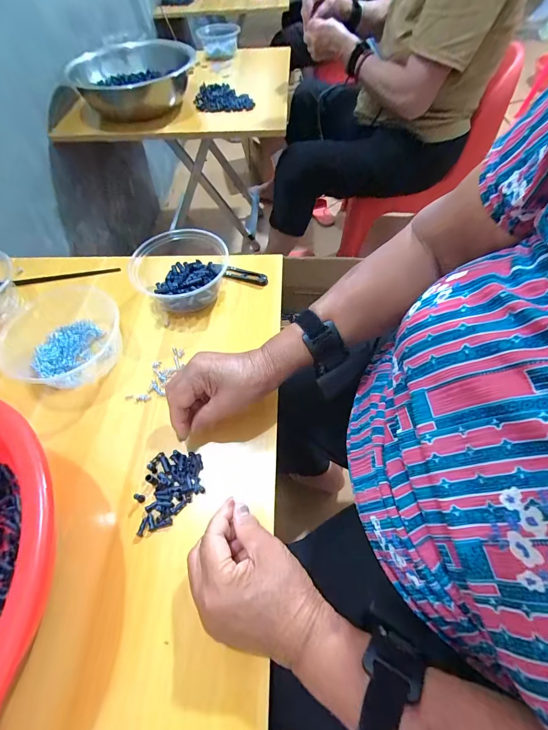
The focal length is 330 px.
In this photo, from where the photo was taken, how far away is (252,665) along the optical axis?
26.9cm

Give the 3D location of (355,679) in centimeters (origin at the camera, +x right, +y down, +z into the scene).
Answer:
(5.3, 20.4, 21.4)

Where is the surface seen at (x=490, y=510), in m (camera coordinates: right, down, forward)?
(0.122, 0.082, 0.186)

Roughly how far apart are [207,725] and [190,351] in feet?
1.18

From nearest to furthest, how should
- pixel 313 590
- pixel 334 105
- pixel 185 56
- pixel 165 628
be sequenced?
pixel 313 590 → pixel 165 628 → pixel 185 56 → pixel 334 105

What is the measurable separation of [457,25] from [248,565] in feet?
3.29

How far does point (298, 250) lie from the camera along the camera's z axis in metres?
1.25

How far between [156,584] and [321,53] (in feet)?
3.61

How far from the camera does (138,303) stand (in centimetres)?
48.0

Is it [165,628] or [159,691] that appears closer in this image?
[159,691]

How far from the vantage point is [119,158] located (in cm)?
117.6

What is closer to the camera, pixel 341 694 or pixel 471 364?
pixel 471 364

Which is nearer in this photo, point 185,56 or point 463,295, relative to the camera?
point 463,295

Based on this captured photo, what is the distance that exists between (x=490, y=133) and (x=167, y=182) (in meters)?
1.19

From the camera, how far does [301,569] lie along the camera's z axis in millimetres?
269

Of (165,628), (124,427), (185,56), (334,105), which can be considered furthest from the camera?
(334,105)

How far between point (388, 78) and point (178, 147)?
0.59 metres

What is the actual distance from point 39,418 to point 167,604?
0.823 ft

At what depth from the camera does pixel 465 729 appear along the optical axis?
0.18 meters

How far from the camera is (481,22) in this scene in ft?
2.11

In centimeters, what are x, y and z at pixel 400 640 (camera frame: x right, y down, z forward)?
(9.5, 20.6, 24.6)

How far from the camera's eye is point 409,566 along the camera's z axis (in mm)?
267

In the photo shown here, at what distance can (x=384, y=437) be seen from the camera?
0.923ft
